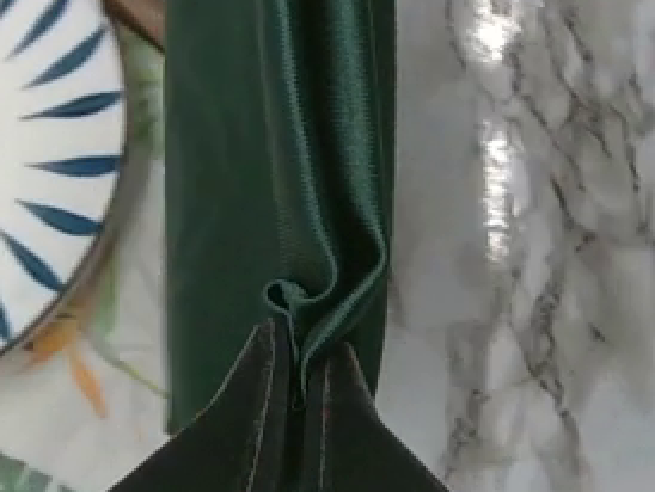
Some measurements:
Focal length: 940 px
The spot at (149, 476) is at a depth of 4 inches.
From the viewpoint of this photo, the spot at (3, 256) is 14 inches away.
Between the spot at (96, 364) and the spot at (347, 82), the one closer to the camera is the spot at (347, 82).
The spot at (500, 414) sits 13 inches from the camera.
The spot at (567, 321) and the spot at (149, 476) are 10 inches apart.
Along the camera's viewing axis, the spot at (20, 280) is 14 inches out.
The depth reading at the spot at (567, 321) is 13 inches.
